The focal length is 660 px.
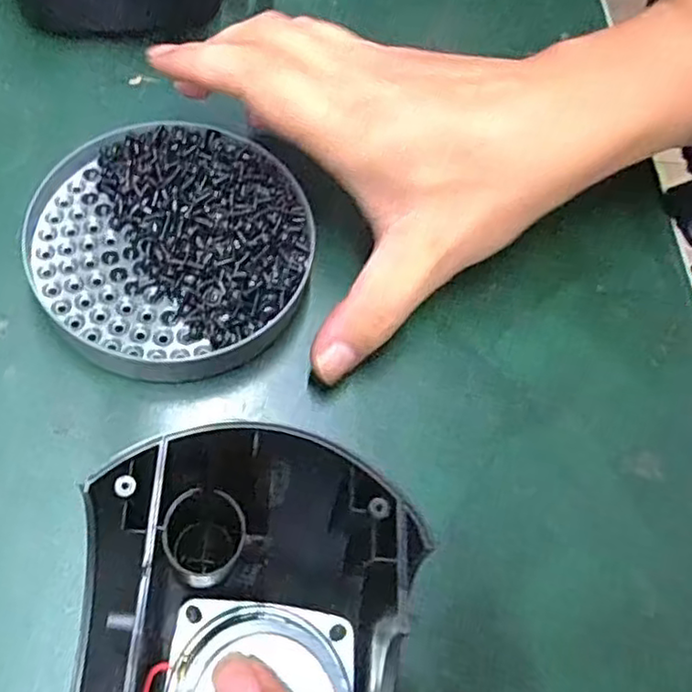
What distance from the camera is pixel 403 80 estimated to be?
244mm

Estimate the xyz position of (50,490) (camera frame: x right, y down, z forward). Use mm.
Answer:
(-106, 50, 224)

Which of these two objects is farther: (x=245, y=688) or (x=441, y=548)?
(x=441, y=548)

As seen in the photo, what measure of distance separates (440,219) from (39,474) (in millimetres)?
172

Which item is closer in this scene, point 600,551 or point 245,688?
point 245,688

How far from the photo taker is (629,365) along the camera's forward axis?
0.296 m

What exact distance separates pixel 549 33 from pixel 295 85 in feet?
0.832

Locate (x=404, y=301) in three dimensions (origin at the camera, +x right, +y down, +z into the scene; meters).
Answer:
(0.020, -0.018, 0.249)

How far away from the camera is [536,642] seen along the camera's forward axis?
23.4 cm

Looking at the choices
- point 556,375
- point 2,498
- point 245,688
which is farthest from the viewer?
point 556,375

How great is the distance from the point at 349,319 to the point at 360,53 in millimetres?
105

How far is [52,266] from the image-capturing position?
9.76 inches

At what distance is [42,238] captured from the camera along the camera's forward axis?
0.252 meters

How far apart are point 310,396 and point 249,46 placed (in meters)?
0.136

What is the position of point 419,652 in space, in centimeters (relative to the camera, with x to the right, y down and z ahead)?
(2.2, 9.8, 22.4)

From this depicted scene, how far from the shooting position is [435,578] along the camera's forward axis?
0.775 feet

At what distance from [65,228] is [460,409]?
0.176m

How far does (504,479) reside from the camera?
0.841 ft

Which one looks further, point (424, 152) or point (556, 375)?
point (556, 375)

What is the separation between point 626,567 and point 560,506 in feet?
0.092

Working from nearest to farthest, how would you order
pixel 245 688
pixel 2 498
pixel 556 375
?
1. pixel 245 688
2. pixel 2 498
3. pixel 556 375

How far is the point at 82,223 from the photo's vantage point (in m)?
0.258

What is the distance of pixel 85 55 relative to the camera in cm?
30.8
